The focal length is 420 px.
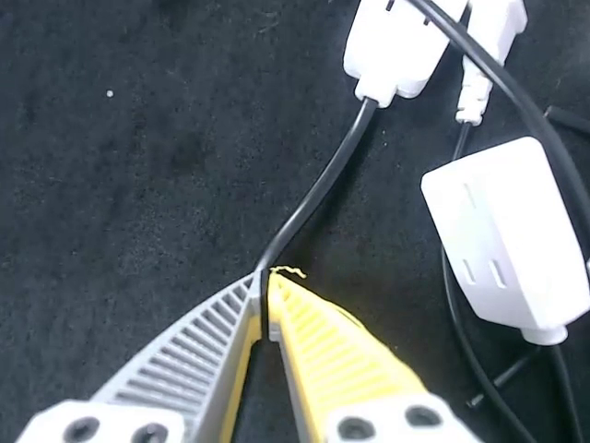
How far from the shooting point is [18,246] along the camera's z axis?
0.14 metres

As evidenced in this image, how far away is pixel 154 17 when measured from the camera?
5.91 inches

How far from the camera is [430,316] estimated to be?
0.449 feet

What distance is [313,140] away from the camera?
14.4 cm

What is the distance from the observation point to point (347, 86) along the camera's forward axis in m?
0.15

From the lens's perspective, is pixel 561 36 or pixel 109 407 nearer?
pixel 109 407

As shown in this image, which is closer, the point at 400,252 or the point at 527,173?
the point at 527,173

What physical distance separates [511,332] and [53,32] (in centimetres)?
18.7

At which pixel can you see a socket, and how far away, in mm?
(508, 235), 103 mm

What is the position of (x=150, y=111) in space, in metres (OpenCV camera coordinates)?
(-0.047, -0.036, 0.146)

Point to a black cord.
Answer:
(318, 189)

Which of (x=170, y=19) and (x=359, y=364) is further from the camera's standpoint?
(x=170, y=19)

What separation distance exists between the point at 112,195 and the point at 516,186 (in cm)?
12.2

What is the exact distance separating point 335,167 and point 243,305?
0.06 meters

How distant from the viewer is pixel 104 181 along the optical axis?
0.473 feet

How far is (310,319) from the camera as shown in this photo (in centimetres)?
10.4

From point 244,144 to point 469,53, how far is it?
7.5cm

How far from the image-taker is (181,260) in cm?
14.1

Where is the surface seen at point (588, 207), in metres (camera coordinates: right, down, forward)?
(0.093, -0.003, 0.128)
